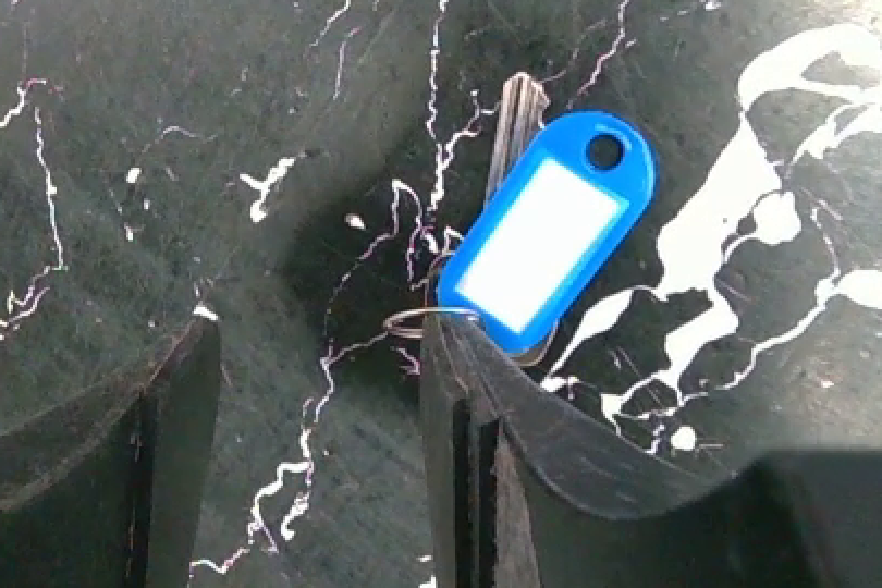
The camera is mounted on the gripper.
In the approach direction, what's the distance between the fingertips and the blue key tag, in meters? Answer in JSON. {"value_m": 0.015}
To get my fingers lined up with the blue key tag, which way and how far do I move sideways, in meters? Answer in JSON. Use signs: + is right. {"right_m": 0.044}
